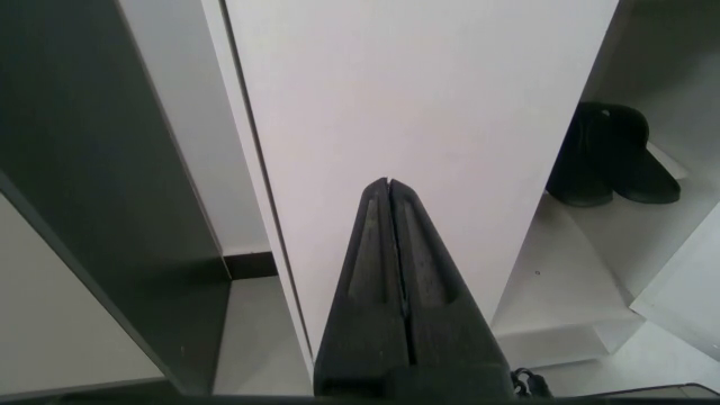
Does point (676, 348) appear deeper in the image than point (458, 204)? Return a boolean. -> True
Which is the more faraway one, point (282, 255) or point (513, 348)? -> Point (513, 348)
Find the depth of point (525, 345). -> ~26.0 inches
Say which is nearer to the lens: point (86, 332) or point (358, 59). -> Point (358, 59)
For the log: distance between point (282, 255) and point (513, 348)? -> ~19.4 inches
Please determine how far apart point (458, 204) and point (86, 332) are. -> ~17.9 inches
